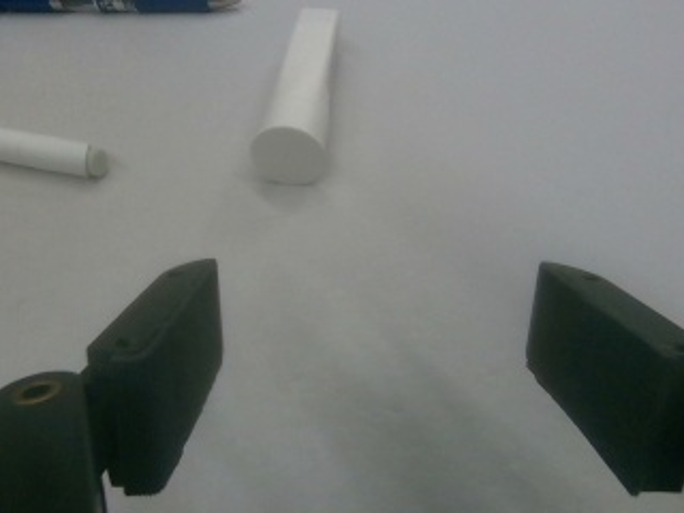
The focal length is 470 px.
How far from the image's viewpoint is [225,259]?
15.6 centimetres

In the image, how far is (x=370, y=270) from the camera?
156mm

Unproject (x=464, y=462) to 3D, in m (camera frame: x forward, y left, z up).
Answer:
(0.124, -0.033, -0.055)

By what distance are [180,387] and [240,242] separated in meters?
0.092

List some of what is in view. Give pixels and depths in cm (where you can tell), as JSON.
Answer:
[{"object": "cylinder", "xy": [298, 99], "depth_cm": 16.5}, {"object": "blue pen", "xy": [95, 5]}]

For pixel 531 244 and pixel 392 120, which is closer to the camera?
pixel 531 244

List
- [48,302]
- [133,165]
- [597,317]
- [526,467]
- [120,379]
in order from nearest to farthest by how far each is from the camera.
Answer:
[120,379]
[597,317]
[526,467]
[48,302]
[133,165]

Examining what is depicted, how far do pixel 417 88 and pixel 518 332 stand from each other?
0.386ft

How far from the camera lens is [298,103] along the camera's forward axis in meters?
0.163

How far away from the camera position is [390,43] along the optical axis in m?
0.223

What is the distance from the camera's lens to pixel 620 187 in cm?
17.8

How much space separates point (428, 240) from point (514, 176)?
47 mm

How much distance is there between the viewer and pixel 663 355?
68mm

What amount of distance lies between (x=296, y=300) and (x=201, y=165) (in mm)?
70

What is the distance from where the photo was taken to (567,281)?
89 mm

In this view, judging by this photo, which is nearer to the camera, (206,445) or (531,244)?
(206,445)

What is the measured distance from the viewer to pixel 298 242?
6.33 inches

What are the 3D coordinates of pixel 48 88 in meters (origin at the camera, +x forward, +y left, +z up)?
(0.202, 0.131, 0.075)
